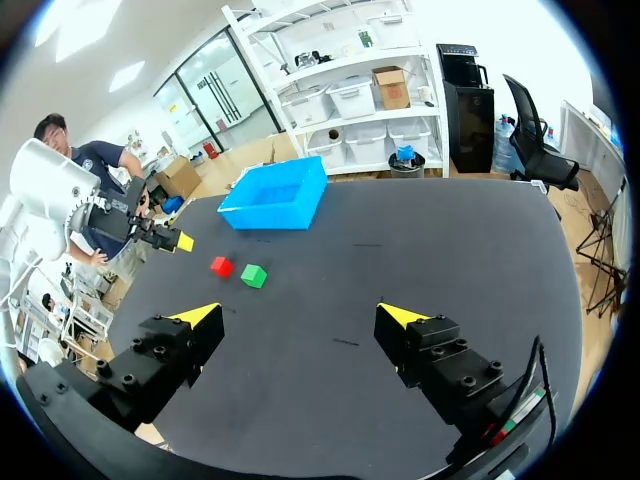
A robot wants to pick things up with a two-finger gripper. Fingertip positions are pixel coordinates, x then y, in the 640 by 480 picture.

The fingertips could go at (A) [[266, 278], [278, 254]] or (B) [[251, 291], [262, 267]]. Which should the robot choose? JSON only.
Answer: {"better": "B", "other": "finger_hits_object"}

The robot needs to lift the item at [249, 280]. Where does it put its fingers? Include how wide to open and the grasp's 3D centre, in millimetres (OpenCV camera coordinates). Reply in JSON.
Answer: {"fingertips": [[241, 292], [272, 264]], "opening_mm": 79, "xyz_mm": [-93, 82, 370]}

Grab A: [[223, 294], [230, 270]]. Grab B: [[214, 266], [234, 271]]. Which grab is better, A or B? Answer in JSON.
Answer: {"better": "B", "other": "finger_hits_object"}

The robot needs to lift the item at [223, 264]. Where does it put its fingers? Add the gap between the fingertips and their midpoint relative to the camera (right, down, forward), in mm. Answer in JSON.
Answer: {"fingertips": [[215, 279], [233, 258]], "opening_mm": 59, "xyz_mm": [-178, 75, 422]}

